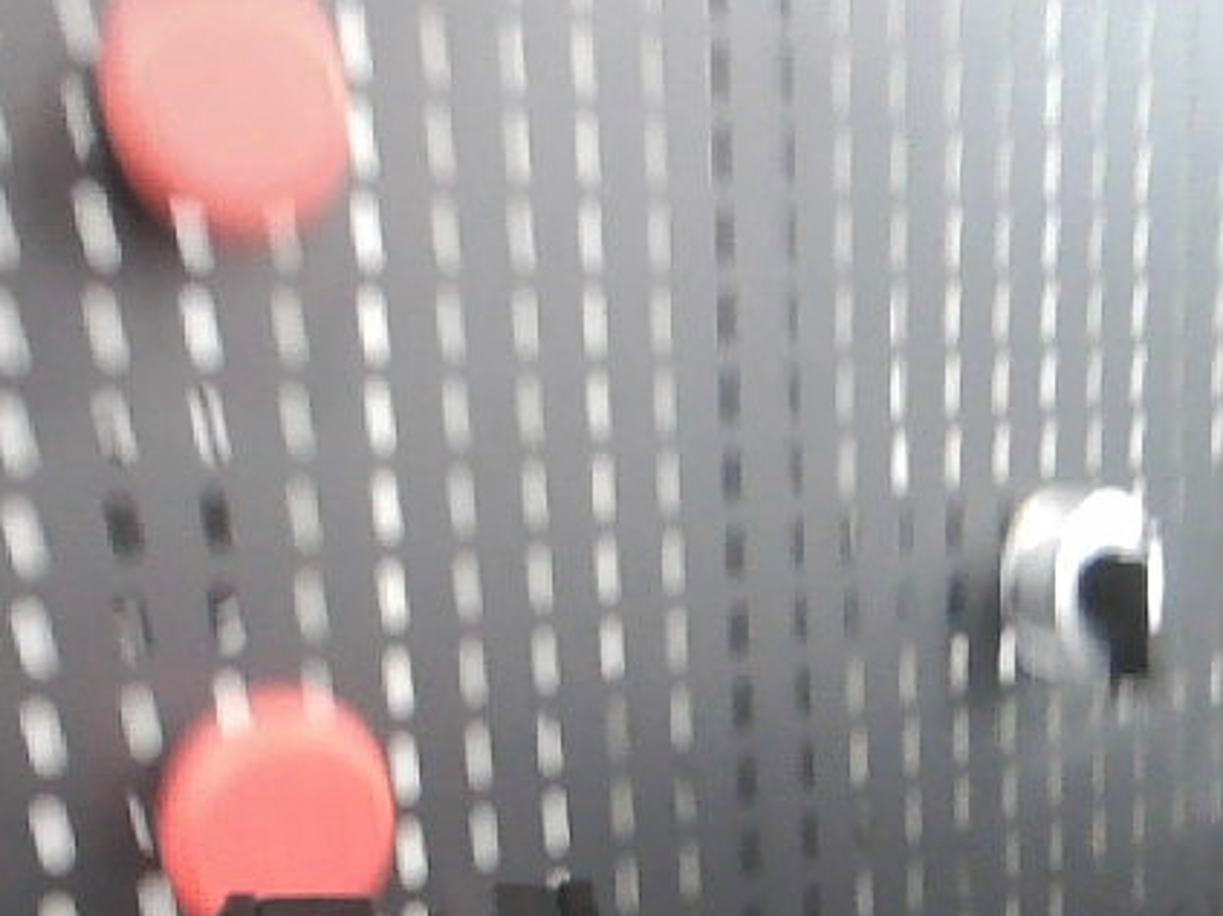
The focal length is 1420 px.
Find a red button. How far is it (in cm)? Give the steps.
Location: (221, 85)
Edges: (105, 115), (345, 115)
Size in the image = 345 - 105 = 240 px
Actual size ≈ 3.6 cm
Distance from the camera = focal length * actual size / size in the image = 1420 * 3.6 / 240 = 21.3 cm
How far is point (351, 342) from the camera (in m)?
0.247
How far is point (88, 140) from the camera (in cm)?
22.2
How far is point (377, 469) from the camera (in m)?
0.251
